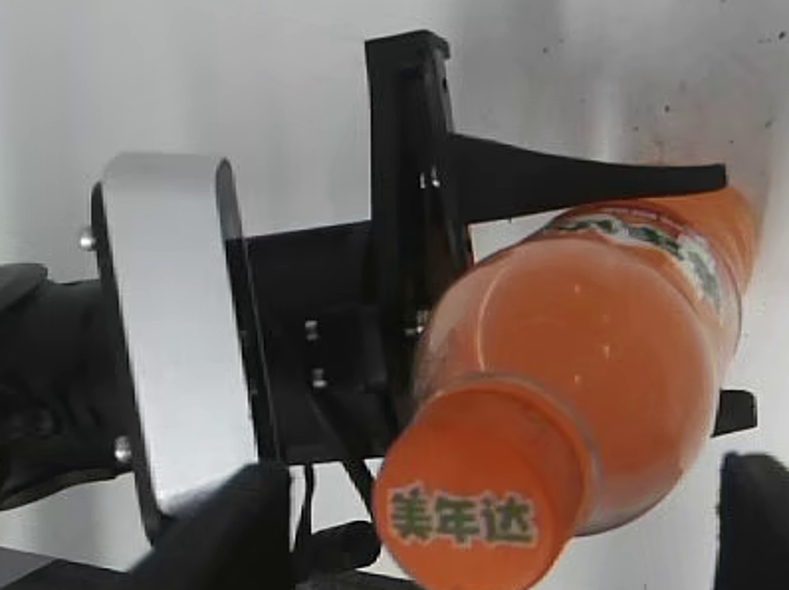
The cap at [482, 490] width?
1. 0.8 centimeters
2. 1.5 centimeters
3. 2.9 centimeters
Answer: 3
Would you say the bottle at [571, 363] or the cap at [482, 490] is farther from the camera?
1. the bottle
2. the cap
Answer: 1
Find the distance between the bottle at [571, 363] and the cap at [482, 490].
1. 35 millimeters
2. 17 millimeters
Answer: 1
